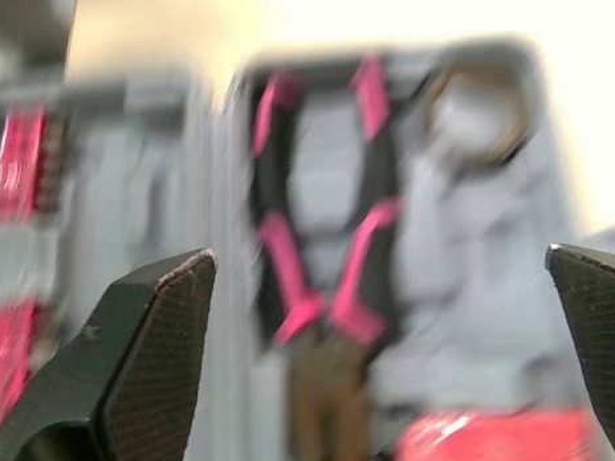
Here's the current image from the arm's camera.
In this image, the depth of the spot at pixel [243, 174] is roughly 8 in.
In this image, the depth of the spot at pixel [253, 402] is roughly 7 in.
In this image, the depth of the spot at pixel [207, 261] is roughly 4 in.
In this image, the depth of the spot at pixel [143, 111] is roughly 8 in.
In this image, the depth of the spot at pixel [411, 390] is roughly 7 in.
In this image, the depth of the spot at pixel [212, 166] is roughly 8 in.
